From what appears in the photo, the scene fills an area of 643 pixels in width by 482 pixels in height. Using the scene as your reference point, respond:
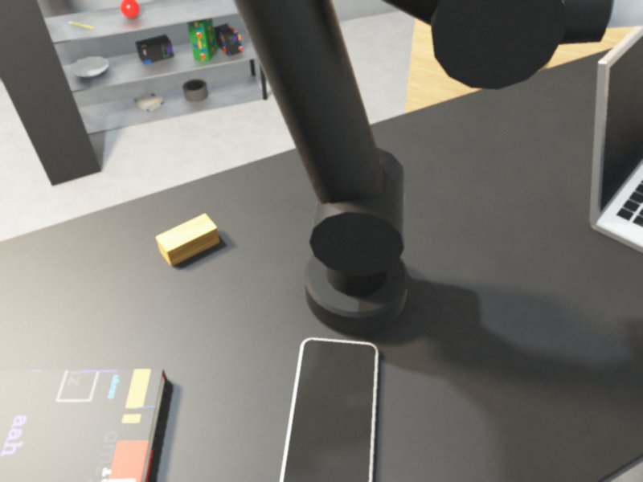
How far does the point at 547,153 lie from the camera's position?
778mm

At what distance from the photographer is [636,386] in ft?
1.779

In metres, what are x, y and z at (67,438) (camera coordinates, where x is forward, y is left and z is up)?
(0.495, 0.217, -0.169)

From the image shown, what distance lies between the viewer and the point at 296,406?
52.4 centimetres

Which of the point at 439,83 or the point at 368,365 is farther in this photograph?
the point at 439,83

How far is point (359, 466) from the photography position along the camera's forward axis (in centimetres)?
48.6

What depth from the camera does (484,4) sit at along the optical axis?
35.1 centimetres

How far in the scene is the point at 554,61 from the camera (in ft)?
4.411

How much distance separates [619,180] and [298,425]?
47.8 centimetres

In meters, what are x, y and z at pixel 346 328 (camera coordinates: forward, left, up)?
(0.578, -0.025, -0.087)

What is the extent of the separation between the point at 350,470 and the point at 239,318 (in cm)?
19.6

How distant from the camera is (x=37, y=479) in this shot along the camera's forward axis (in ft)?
1.544

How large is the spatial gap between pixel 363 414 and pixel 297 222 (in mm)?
260

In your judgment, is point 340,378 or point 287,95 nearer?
point 287,95

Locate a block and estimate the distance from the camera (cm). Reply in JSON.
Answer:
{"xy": [188, 239], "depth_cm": 64.3}

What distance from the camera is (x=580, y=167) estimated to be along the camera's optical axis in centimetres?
75.7

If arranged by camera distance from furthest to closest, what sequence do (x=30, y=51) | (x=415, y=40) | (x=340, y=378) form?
(x=30, y=51), (x=415, y=40), (x=340, y=378)
